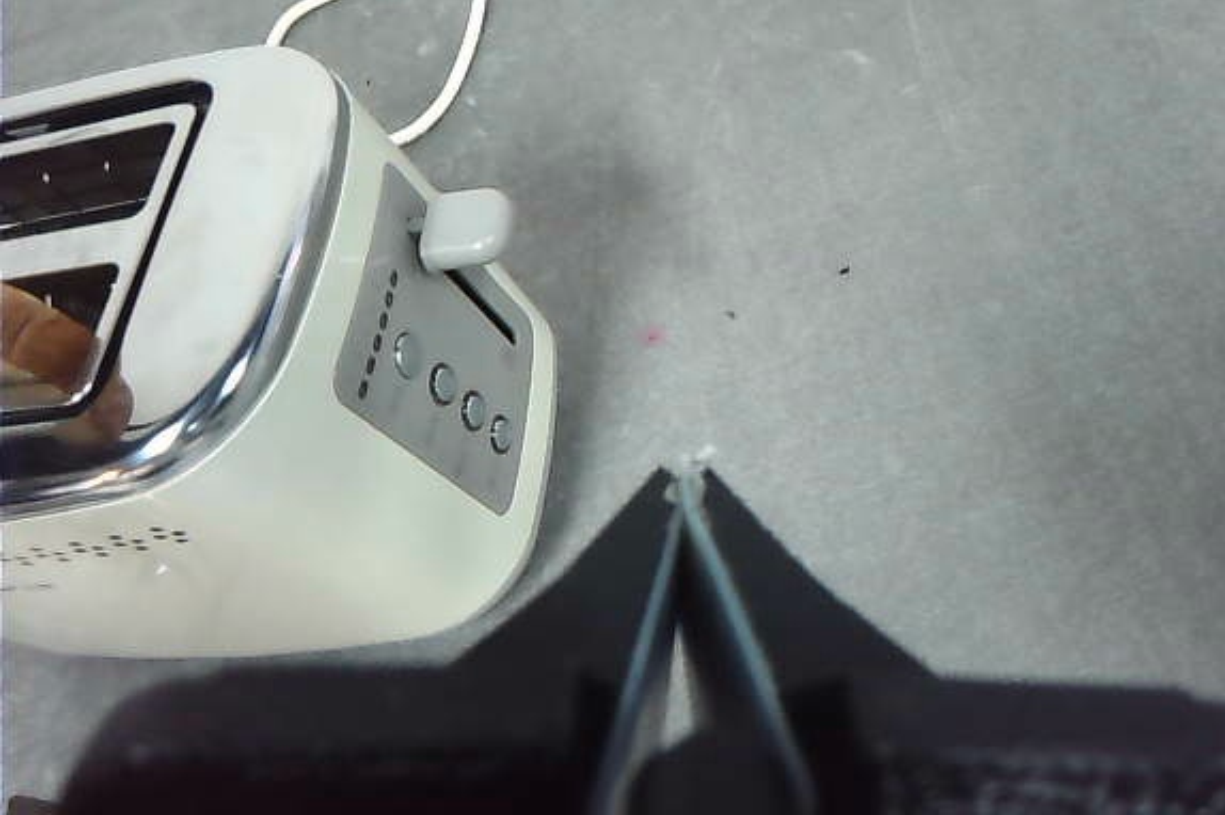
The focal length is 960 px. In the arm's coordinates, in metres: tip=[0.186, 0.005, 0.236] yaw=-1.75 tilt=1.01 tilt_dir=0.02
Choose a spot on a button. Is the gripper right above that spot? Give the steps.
Button: at (442, 385)
Where the gripper would land: (903, 763)
Offset right in the image ≈ -0.122 m
Offset up in the image ≈ 0.100 m
Image right, in the arm's axes = (cos(yaw), sin(yaw)) = (cos(-1.75), sin(-1.75)) = (-0.178, -0.984)
Image up, in the arm's axes = (-sin(yaw), cos(yaw)) = (0.984, -0.178)
Move = offset right × image right + offset up × image up = -0.122 × (-0.178, -0.984) + 0.100 × (0.984, -0.178) = (0.120, 0.102) m
Target = tip + move = (0.186, 0.005) + (0.120, 0.102) = (0.306, 0.107) m
Distance to move = √(0.120² + 0.102²) = 0.157 m
Lined up (within 0.02 m)? 0.157 ≥ 0.02, so no
